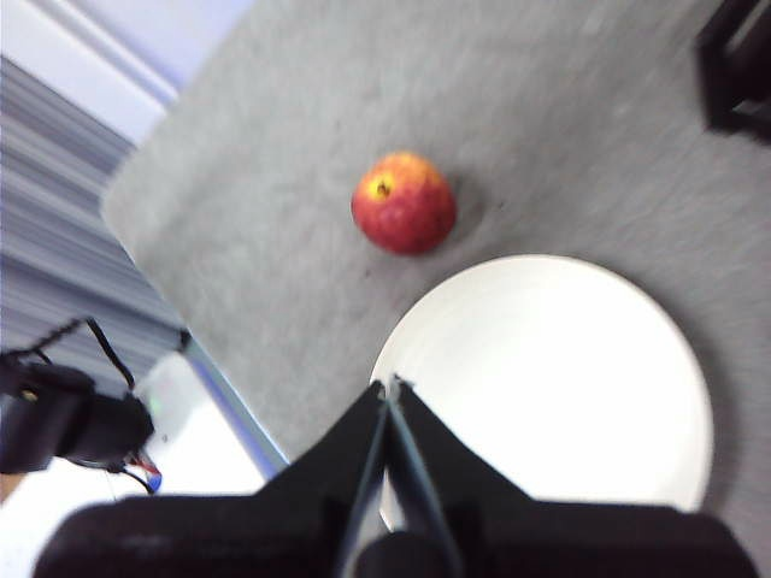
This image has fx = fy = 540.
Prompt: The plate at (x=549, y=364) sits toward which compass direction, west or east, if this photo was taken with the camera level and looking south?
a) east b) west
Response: b

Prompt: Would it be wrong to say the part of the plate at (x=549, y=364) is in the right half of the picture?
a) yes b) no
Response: b

